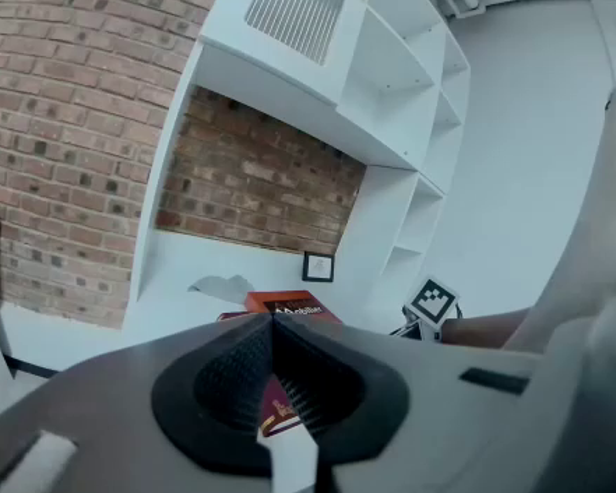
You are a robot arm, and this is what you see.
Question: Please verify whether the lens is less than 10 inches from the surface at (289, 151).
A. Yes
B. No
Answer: B.

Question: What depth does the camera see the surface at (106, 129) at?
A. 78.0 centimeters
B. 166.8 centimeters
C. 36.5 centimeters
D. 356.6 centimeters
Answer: C.

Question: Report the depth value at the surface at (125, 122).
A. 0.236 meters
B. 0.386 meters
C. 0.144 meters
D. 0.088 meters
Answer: B.

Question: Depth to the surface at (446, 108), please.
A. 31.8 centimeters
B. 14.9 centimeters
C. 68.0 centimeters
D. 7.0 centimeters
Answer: C.

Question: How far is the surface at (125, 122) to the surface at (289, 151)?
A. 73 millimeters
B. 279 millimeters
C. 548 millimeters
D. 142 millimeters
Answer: C.

